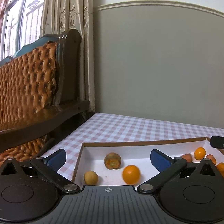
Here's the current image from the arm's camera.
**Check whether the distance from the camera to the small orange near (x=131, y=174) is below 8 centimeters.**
no

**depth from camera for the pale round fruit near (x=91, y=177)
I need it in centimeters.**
approx. 19.9 centimeters

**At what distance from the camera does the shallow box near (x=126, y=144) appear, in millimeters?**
approx. 269 millimeters

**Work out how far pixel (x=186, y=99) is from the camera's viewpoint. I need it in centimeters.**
approx. 49.7 centimeters

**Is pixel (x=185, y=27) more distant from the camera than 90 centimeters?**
no

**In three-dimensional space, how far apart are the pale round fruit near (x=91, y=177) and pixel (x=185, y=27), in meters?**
approx. 0.635 meters

